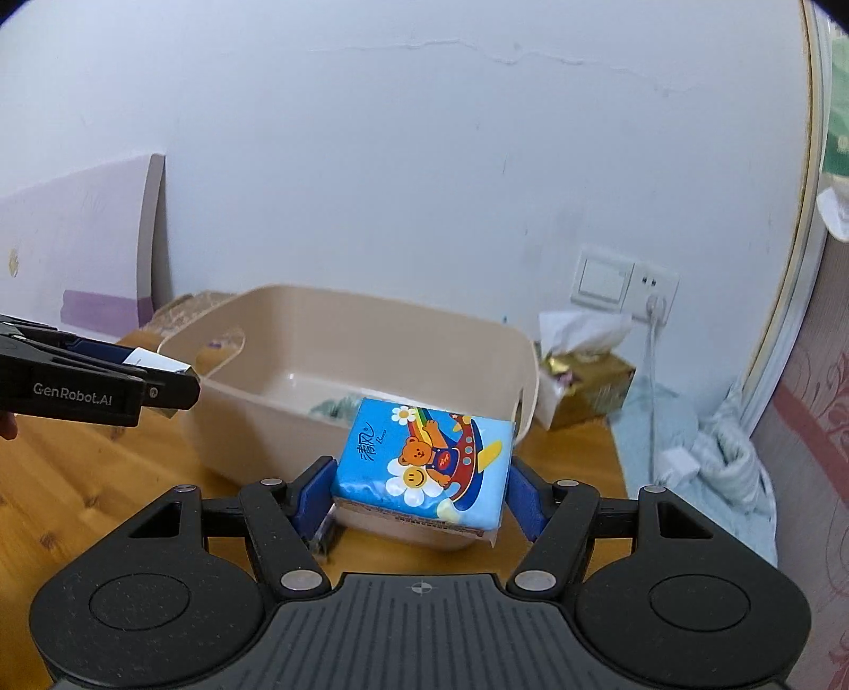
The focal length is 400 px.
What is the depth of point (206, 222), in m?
0.639
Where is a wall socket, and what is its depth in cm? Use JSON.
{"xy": [650, 281], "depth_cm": 53.5}
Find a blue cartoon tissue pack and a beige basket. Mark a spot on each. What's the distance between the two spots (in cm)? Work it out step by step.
Blue cartoon tissue pack: pixel (419, 465), depth ≈ 13.0 cm
Beige basket: pixel (311, 346), depth ≈ 44.3 cm
Gap across the image ≈ 14.2 cm
Depth gap = 44.3 - 13.0 = 31.3 cm
Distance = √(gap across the image² + depth gap²) = √(14.2² + 31.3²) = 34.4 cm
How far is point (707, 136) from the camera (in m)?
0.402
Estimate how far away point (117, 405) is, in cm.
12.0
